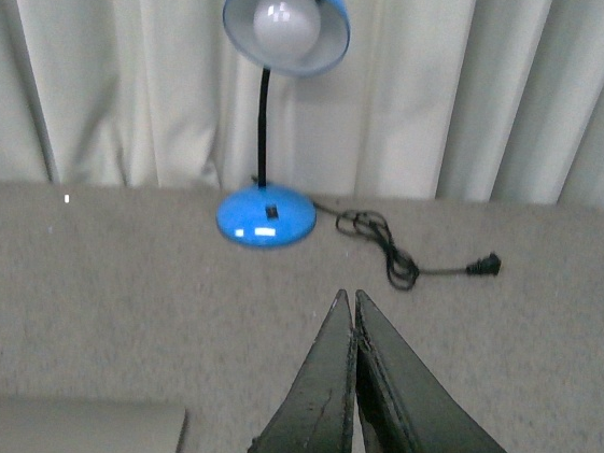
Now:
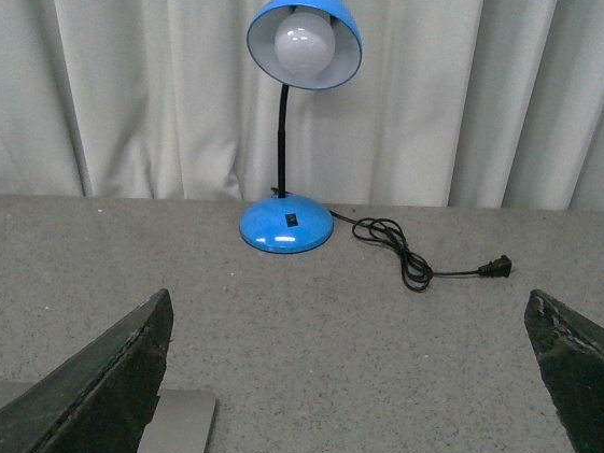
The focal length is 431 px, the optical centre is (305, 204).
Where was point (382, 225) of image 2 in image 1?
[367, 218]
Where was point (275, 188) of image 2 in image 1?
[255, 178]
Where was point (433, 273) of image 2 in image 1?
[419, 271]
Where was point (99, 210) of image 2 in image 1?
[66, 198]
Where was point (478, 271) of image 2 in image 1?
[466, 269]
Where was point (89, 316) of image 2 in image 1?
[50, 316]
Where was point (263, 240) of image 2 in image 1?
[241, 233]
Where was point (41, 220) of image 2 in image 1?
[2, 208]
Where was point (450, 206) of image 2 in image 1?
[438, 198]
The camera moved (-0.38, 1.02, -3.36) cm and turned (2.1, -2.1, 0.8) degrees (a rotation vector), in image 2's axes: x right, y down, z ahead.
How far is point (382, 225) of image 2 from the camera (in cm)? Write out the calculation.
Match in image 1: (367, 218)
Lens distortion: small
Without the rotation = (367, 218) rotated by (-2.1, 2.1, -0.8) degrees = (384, 233)
Shift in y = 233 - 225 = 8 px, too small to triangulate
Depth by eye ~ 64.2 cm
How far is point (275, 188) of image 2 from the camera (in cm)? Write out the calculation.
Match in image 1: (255, 178)
Lens distortion: small
Without the rotation = (255, 178) rotated by (-2.1, 2.1, -0.8) degrees = (271, 194)
Shift in y = 194 - 188 = 6 px, too small to triangulate
Depth by eye ~ 69.5 cm
